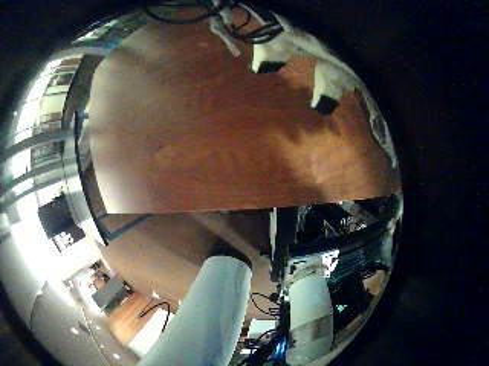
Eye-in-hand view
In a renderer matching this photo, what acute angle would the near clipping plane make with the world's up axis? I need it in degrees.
79°
